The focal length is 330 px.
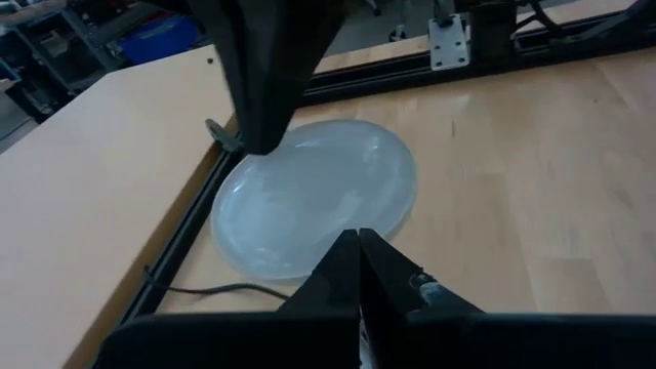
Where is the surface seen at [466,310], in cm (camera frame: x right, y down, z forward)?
(2.5, 2.2, 6.0)

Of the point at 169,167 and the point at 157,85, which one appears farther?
the point at 157,85

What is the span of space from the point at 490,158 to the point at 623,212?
0.118 metres

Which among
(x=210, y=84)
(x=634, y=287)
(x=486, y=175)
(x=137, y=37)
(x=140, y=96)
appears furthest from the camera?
(x=137, y=37)

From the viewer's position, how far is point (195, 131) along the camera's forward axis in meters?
0.584

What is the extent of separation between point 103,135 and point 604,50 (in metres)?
0.880

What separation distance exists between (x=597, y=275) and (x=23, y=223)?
2.454ft

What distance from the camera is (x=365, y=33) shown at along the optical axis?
8.548ft

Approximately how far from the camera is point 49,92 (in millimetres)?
2798

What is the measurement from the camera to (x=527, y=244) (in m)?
0.267

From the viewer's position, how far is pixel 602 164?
0.299 meters

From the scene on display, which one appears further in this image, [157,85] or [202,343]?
[157,85]

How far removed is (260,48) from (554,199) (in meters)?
0.280

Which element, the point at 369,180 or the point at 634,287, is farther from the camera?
the point at 634,287

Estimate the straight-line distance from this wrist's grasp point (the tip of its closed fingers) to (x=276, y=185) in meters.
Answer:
0.049

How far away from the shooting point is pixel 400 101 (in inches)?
18.33

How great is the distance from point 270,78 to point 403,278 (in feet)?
0.323

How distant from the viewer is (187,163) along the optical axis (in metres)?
0.513

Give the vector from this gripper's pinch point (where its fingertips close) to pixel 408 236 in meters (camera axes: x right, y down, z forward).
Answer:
(0.062, 0.026, 0.196)

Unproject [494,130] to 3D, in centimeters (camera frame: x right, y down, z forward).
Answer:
(18.4, -6.3, 37.0)

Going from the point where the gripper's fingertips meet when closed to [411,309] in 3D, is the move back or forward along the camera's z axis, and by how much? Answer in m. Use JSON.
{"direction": "back", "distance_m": 0.049}

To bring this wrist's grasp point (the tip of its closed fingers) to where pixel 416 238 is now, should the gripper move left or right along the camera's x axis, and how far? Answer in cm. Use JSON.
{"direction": "right", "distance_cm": 6.8}

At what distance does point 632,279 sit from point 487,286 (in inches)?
3.68

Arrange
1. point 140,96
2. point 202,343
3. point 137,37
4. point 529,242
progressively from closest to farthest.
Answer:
point 202,343 < point 529,242 < point 140,96 < point 137,37

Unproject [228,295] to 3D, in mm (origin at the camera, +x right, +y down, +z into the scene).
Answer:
(-98, 104, 318)

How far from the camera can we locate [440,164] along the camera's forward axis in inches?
14.07

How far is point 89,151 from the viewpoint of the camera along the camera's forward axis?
2.192ft
